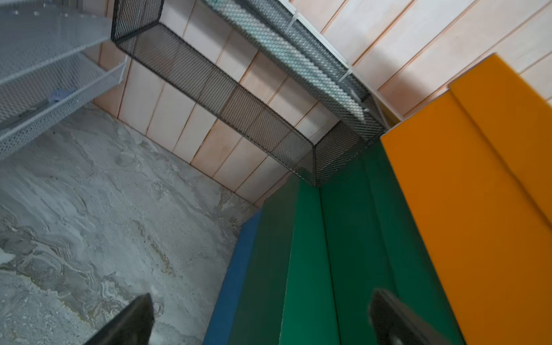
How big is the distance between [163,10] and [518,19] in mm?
519

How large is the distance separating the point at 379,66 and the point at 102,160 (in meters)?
0.535

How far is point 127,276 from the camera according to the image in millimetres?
359

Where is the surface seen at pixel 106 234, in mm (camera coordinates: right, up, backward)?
(-291, -100, -370)

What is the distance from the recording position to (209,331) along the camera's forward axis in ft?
1.249

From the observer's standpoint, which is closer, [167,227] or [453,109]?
[453,109]

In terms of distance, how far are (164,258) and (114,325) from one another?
0.386 metres

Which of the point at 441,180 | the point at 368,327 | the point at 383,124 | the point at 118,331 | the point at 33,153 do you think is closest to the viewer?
the point at 118,331

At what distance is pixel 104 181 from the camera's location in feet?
1.350

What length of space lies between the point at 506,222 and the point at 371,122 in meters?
0.150

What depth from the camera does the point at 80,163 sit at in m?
0.403

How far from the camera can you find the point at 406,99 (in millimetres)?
415

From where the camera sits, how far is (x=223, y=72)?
0.403m

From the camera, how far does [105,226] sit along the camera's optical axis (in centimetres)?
37.5

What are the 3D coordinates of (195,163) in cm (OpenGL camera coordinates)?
(-20.6, 2.0, -56.0)

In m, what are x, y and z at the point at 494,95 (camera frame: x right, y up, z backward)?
(0.190, 0.063, -0.209)

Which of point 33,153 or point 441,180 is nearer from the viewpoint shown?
point 441,180

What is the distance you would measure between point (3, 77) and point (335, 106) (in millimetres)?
328

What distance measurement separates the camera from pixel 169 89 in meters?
0.445

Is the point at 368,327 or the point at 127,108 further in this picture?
the point at 127,108

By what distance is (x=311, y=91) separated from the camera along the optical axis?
0.291 m

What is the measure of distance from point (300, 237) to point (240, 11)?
25.9cm

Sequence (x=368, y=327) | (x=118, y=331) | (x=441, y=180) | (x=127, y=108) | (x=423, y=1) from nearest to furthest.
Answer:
(x=118, y=331) → (x=441, y=180) → (x=368, y=327) → (x=423, y=1) → (x=127, y=108)
